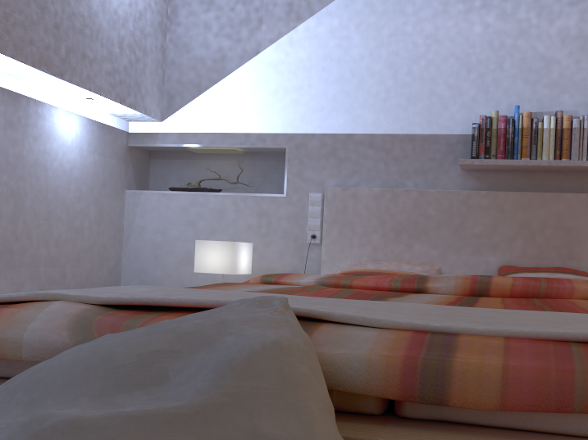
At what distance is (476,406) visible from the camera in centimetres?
105

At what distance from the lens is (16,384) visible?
3.21ft

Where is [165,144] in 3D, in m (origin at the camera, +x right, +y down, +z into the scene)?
(-0.78, -0.46, 4.46)

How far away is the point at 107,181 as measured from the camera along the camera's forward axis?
14.1ft

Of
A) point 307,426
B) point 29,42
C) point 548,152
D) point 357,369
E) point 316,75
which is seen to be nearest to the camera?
point 307,426

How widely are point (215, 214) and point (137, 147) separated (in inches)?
28.8

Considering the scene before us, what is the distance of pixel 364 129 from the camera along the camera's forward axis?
13.5 feet

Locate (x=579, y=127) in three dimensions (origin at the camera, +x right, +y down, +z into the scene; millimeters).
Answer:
(1424, -462, 3603)

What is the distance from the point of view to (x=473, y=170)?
394cm

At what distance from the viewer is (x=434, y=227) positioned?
12.7 ft

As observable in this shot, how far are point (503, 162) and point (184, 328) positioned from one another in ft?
9.68

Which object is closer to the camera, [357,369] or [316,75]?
[357,369]

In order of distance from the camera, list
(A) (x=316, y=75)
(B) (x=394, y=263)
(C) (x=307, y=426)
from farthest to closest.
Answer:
(A) (x=316, y=75) → (B) (x=394, y=263) → (C) (x=307, y=426)

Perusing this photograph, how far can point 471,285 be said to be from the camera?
9.23 ft

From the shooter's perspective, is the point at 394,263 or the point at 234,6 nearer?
the point at 394,263

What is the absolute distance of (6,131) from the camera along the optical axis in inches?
136

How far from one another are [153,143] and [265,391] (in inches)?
147

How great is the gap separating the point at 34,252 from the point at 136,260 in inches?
34.6

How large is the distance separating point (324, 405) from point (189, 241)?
3.48 meters

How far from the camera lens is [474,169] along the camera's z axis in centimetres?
391

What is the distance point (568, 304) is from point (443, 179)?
1853mm

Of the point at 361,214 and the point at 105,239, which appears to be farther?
the point at 105,239

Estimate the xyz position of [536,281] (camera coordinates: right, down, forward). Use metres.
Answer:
(0.94, 0.24, 2.79)
